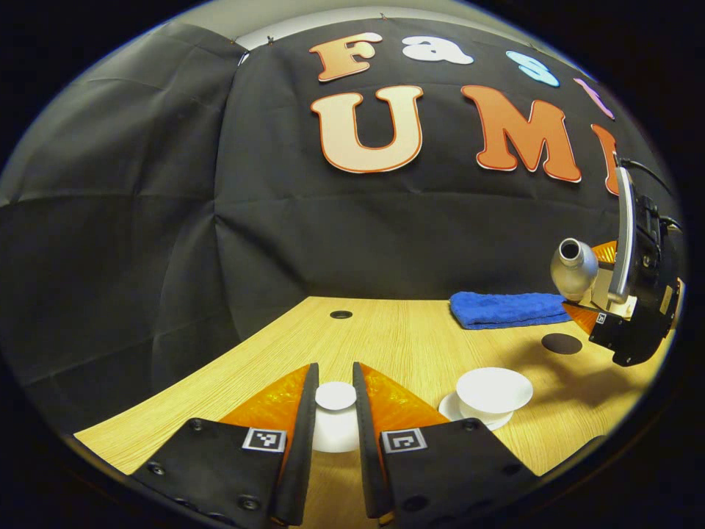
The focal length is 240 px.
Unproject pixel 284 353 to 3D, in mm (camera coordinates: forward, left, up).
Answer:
(373, 117, -178)

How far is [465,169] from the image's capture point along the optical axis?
0.530 m

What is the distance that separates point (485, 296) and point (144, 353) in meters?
0.880

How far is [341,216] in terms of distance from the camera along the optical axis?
0.619m

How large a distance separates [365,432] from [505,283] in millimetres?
673

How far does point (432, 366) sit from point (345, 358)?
0.474 feet

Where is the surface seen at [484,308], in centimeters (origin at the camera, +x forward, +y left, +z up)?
(47.8, -30.9, -11.4)

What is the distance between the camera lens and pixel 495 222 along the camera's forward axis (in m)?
0.546

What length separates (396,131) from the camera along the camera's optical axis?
1.748 ft

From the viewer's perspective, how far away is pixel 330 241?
25.19 inches

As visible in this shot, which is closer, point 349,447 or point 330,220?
point 349,447

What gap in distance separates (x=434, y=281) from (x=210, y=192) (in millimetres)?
714

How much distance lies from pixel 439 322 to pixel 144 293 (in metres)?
0.685

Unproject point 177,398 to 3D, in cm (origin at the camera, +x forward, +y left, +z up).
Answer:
(19.9, 23.0, -20.5)

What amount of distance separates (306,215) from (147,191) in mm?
433

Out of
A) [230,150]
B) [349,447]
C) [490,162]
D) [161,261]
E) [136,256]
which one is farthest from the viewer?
[230,150]

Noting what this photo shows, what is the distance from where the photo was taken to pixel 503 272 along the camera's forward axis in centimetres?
57.1

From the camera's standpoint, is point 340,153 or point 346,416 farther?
point 340,153

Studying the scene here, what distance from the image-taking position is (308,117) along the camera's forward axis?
552 millimetres

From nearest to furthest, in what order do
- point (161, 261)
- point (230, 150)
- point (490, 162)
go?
point (161, 261) → point (490, 162) → point (230, 150)

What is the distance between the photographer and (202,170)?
1.731 feet

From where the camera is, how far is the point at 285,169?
597 millimetres

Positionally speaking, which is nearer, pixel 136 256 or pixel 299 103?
pixel 136 256
